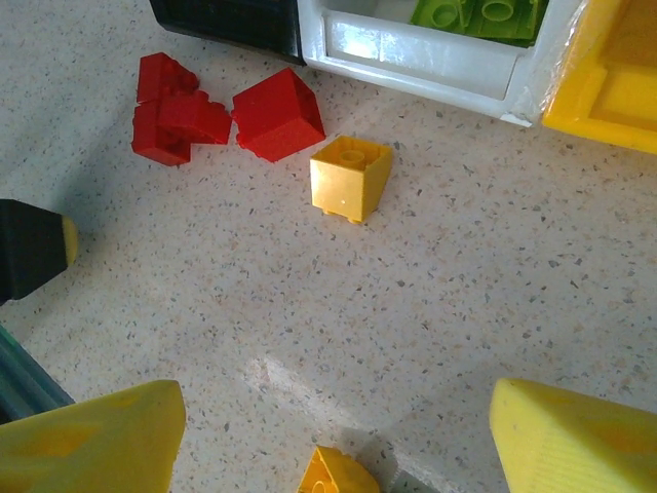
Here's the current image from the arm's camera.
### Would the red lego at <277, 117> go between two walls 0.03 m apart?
no

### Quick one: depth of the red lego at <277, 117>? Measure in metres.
It's roughly 0.212 m from the lens.

